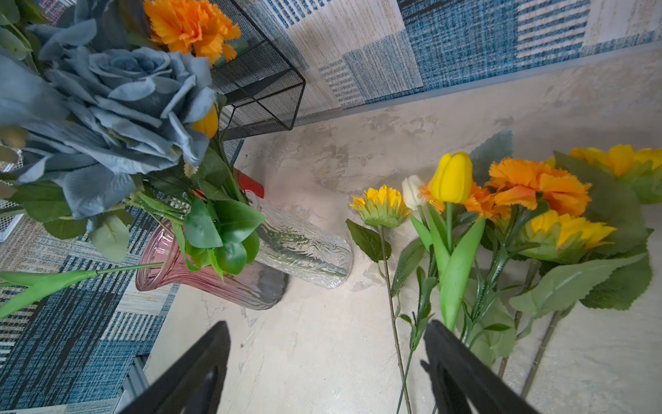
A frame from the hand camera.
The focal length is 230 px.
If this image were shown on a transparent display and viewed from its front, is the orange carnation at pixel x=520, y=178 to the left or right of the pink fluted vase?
Right.
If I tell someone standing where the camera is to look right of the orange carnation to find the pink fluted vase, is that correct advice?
No.
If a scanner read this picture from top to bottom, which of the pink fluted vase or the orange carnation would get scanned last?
The pink fluted vase.
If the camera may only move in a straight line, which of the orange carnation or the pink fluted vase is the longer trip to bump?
The pink fluted vase.
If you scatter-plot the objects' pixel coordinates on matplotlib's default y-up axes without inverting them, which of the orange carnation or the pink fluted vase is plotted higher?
The pink fluted vase.
